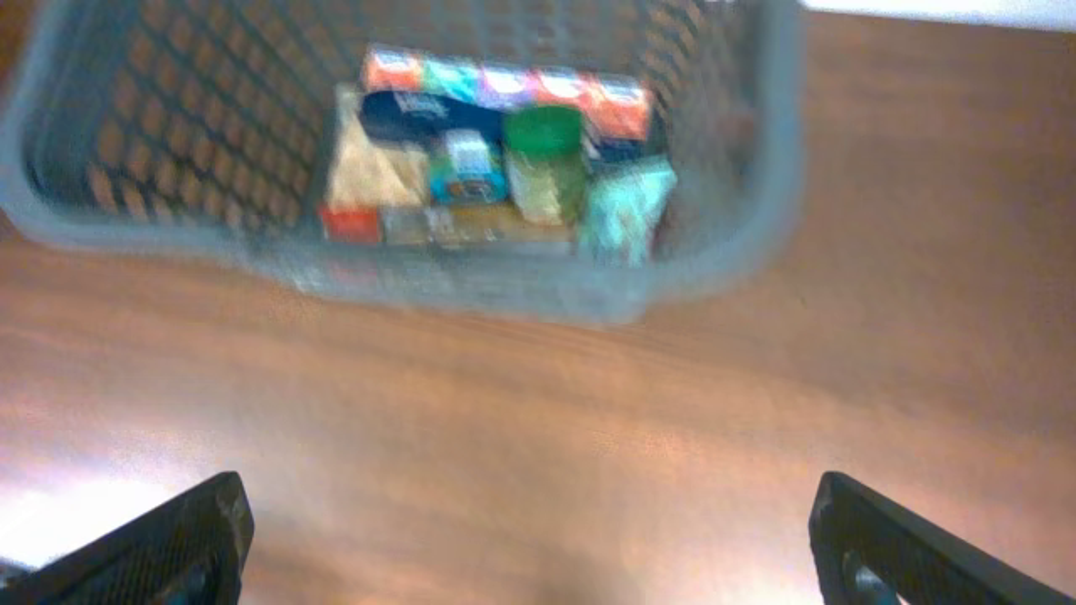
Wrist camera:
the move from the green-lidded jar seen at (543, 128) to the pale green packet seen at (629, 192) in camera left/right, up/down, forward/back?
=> right: 7.5 centimeters; down: 4.5 centimeters; forward: 3.2 centimeters
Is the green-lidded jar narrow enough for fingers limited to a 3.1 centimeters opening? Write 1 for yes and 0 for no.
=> 0
